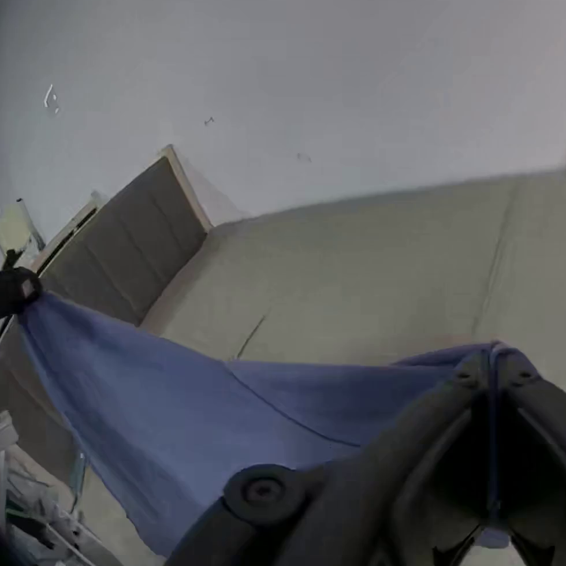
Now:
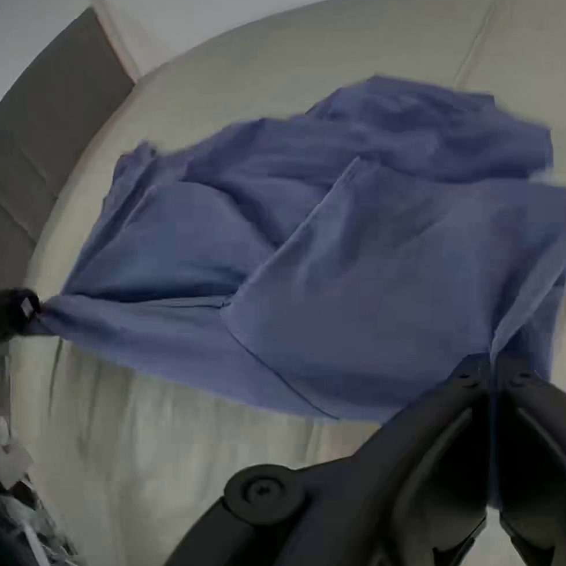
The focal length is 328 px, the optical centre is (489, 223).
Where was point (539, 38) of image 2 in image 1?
[539, 248]
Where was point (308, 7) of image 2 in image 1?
[362, 200]
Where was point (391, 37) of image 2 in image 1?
[437, 251]
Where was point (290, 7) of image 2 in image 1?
[346, 195]
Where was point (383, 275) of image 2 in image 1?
hidden
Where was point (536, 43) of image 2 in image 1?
[536, 255]
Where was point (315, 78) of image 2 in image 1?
[389, 286]
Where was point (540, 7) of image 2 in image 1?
[540, 210]
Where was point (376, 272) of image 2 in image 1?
hidden
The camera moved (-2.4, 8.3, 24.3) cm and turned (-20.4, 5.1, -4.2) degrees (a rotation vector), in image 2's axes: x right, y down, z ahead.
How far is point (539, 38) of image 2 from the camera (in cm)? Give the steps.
Match in image 1: (539, 248)
Lens distortion: too large to triangulate
Depth ≈ 42.3 cm
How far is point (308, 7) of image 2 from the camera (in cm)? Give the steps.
Match in image 1: (362, 200)
Lens distortion: too large to triangulate
Depth ≈ 58.5 cm
